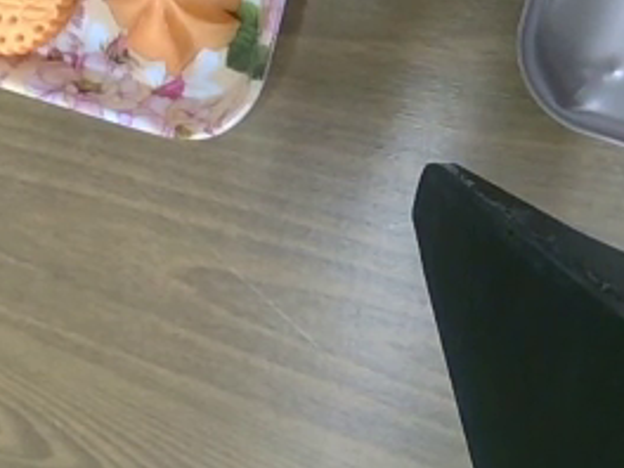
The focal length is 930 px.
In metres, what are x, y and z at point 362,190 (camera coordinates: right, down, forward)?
(0.013, -0.012, 0.261)

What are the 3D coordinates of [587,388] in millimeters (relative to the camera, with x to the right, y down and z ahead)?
(28, 16, 104)

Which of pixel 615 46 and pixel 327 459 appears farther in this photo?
pixel 327 459

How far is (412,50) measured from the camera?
24.8 centimetres

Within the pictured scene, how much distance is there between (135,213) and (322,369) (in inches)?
2.83

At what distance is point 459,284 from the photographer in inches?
5.59

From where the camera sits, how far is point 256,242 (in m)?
0.273

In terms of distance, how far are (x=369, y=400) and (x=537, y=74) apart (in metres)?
0.102

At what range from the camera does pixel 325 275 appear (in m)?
0.270

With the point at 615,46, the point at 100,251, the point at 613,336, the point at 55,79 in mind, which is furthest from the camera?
the point at 100,251

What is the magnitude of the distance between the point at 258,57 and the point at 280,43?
1.4 centimetres

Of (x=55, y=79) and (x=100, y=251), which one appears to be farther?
(x=100, y=251)

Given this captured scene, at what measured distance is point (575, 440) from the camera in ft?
0.351

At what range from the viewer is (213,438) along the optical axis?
293 millimetres

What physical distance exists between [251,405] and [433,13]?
0.416 ft

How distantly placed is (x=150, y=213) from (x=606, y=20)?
0.451 ft

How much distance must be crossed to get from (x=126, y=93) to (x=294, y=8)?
55 millimetres

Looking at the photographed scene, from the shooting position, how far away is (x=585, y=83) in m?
0.236

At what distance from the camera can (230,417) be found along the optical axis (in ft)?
0.950

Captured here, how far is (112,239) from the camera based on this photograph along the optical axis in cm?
28.7

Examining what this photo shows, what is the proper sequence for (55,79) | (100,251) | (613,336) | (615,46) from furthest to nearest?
(100,251), (55,79), (615,46), (613,336)

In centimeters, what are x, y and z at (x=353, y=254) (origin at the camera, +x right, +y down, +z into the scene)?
(1.1, 0.5, 26.6)

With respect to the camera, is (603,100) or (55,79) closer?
(603,100)
